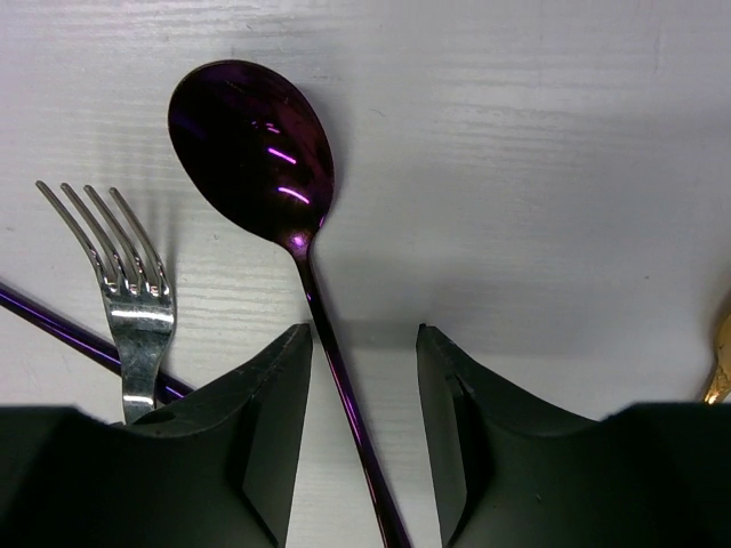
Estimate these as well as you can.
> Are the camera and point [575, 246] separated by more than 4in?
yes
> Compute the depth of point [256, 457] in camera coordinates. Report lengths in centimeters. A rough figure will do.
roughly 8cm
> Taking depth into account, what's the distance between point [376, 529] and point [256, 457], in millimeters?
roughly 128mm
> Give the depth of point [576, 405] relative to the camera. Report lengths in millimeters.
roughly 157mm
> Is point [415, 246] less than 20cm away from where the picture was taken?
yes
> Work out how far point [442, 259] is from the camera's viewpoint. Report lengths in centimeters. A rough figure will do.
roughly 14cm
